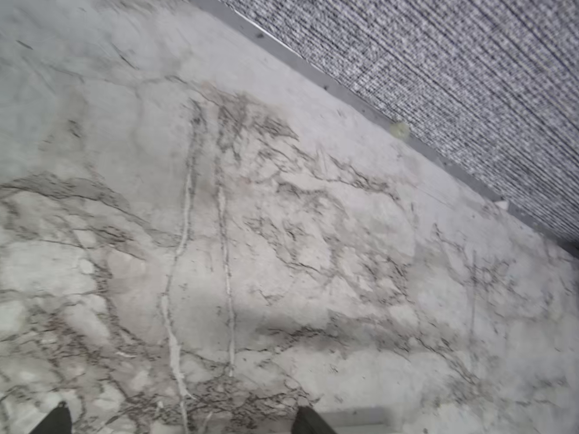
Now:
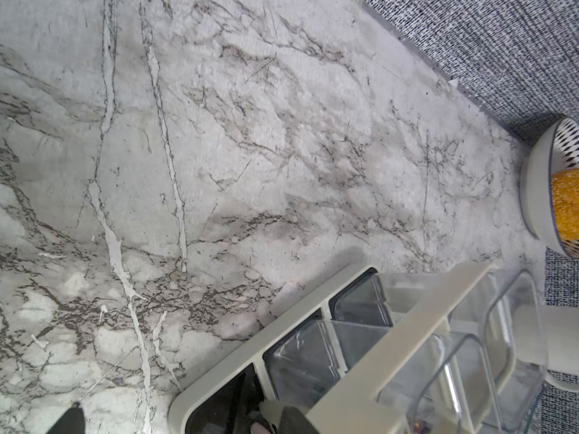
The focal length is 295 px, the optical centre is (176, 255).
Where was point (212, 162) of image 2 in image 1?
[263, 280]
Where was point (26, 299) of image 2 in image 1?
[102, 390]
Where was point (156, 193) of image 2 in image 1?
[213, 306]
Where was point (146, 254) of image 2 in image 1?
[199, 358]
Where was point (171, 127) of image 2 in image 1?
[231, 250]
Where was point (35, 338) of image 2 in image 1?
[104, 425]
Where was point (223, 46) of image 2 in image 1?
[280, 183]
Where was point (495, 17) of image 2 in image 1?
[544, 155]
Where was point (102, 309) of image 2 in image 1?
[159, 405]
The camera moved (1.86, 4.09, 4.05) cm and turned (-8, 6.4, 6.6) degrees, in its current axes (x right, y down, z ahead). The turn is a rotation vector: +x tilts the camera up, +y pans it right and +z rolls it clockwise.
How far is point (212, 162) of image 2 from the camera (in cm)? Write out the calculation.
Same point in image 1: (263, 280)
Lens distortion: small, but non-square pixels can throw off triangulation
Estimated depth ~ 21.5 cm
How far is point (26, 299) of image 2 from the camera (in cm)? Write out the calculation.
Same point in image 1: (102, 390)
Lens distortion: small, but non-square pixels can throw off triangulation
Estimated depth ~ 16.1 cm
